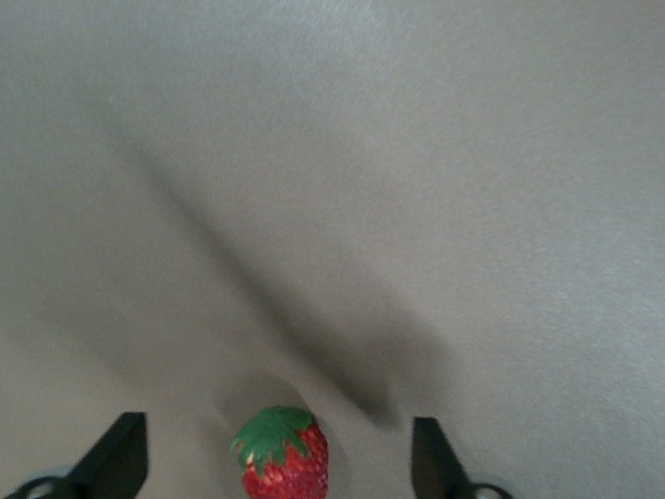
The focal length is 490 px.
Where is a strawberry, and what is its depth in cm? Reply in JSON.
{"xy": [279, 446], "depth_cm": 15.9}
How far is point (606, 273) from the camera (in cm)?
14.7
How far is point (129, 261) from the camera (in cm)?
17.7
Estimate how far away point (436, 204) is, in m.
0.154
